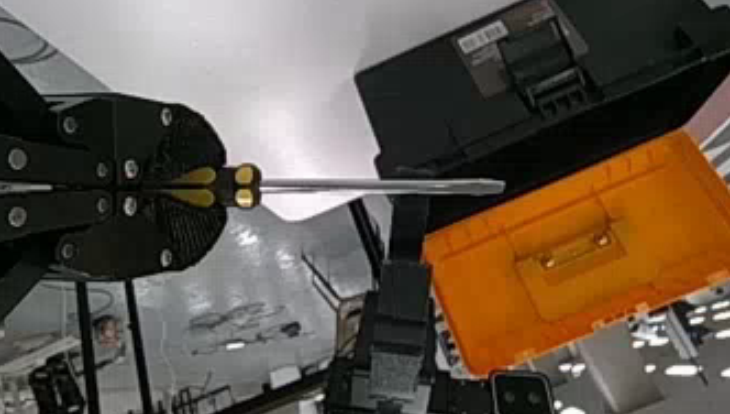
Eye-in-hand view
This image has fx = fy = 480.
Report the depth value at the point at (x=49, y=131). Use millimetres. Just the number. 114
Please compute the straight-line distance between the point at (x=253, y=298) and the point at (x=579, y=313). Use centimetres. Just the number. 352.0
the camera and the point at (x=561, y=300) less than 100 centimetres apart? yes
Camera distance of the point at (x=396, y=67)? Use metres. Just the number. 0.486
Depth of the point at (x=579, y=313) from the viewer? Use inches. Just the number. 22.0
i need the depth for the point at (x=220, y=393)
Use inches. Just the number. 278.8
